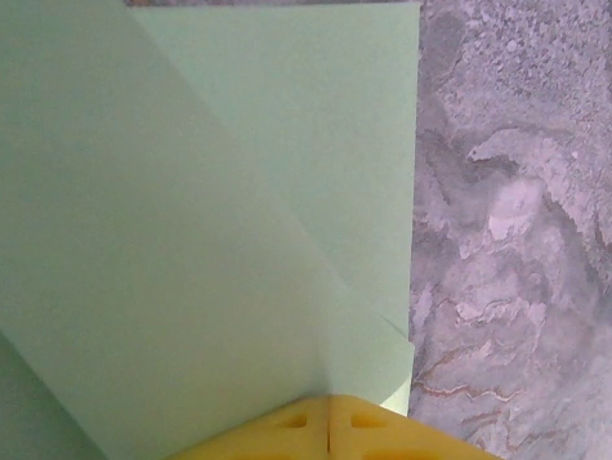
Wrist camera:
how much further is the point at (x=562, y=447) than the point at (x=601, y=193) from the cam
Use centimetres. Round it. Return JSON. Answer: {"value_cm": 4}
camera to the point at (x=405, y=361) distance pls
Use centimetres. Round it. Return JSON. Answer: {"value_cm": 10}
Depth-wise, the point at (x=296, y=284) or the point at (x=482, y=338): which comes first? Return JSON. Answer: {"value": "point at (x=296, y=284)"}
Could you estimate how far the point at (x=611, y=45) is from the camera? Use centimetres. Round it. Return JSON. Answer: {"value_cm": 13}
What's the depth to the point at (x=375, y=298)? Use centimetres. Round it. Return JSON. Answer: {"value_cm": 9}
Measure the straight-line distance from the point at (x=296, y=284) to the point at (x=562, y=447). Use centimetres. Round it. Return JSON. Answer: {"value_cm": 18}
